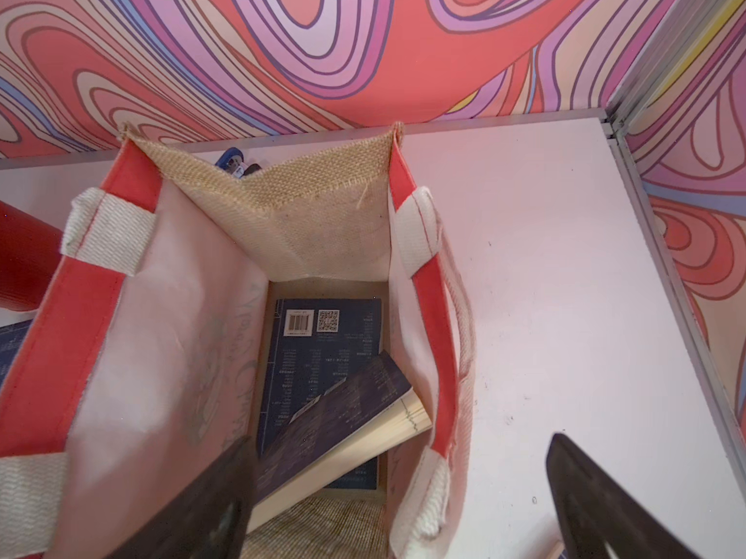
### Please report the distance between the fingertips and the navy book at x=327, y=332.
306 mm

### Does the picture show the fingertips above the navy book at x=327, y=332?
no

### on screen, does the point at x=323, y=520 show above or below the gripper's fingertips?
below

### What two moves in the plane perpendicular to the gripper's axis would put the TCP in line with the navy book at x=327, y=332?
left 93 mm, down 148 mm

